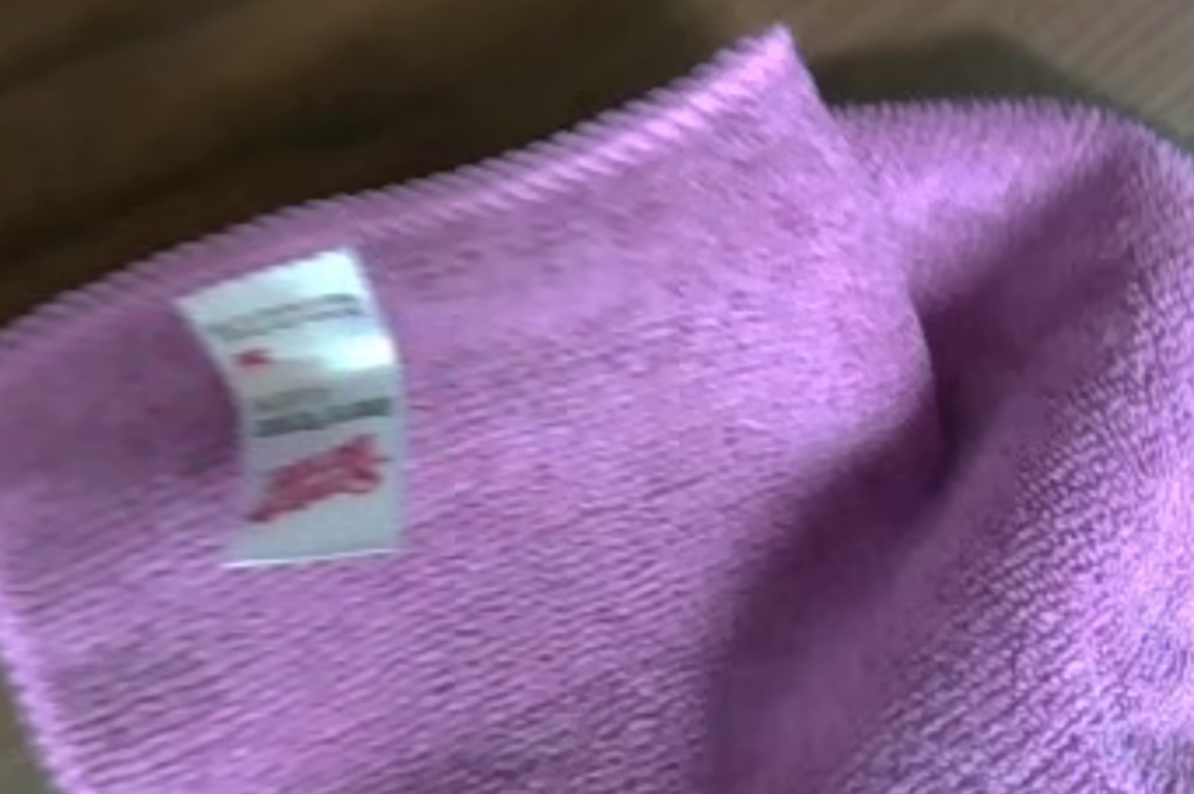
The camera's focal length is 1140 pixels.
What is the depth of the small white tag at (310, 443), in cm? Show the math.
True size: about 3.4 cm
Opposite edges: (276, 266), (332, 554)
Size in the image = sqrt((332 - 276)^2 + (554 - 266)^2) = 293 px
Distance = focal length * true size / size in the image = 1140 * 3.4 / 293 = 13.2 cm
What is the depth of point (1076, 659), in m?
0.131
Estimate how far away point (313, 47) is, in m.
0.138
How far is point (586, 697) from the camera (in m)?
0.151
